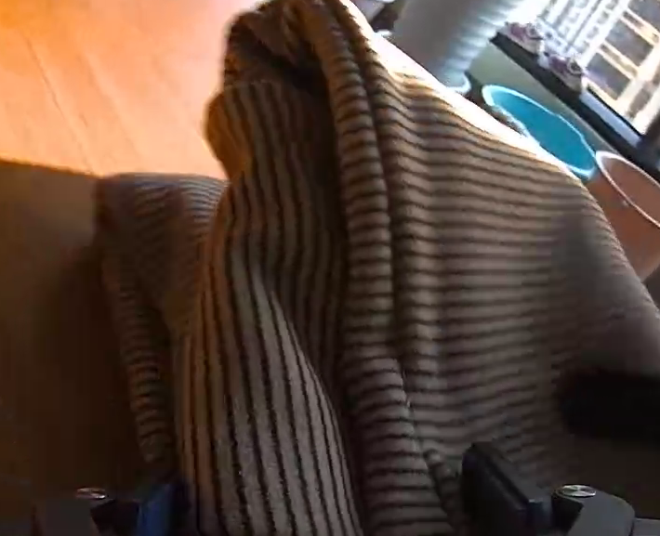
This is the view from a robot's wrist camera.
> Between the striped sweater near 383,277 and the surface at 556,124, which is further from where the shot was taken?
The surface at 556,124
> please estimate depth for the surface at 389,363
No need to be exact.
5 in
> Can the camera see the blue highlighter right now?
Nope
